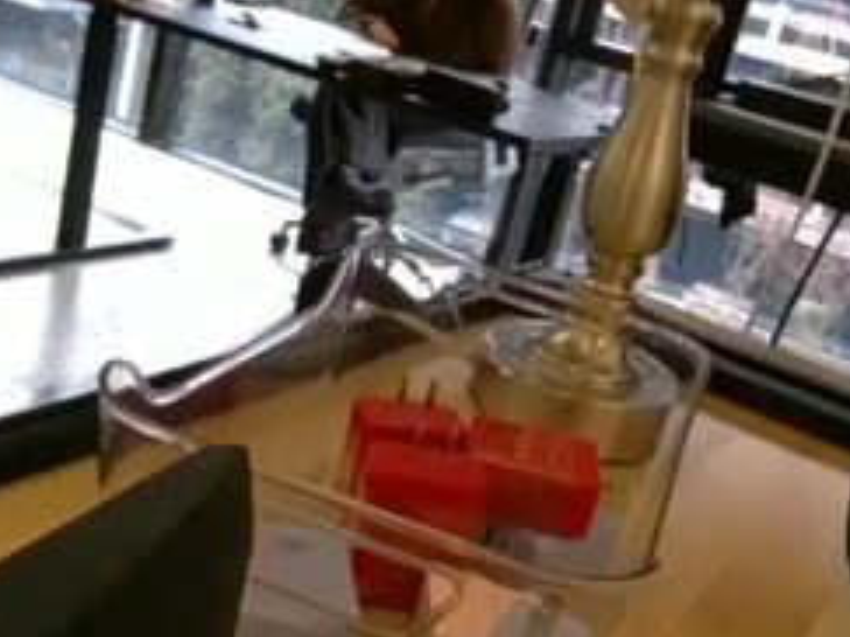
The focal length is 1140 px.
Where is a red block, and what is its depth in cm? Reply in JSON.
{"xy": [543, 467], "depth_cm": 45.7}
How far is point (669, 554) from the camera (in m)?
0.54
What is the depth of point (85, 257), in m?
3.21
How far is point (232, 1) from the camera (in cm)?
292.5
